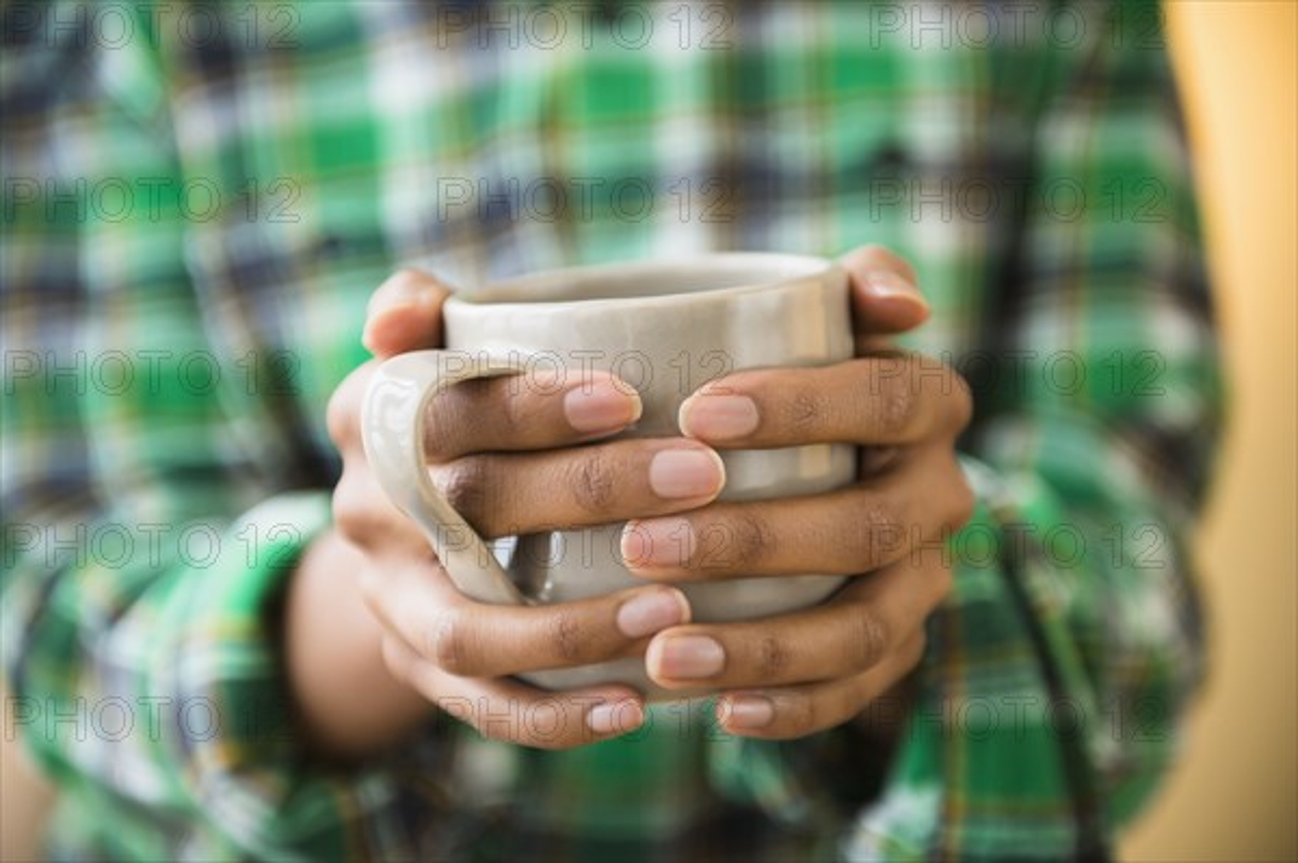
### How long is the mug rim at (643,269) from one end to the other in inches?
3.7 inches

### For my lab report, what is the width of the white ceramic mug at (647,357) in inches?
3.2 inches

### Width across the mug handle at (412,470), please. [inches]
1.5 inches

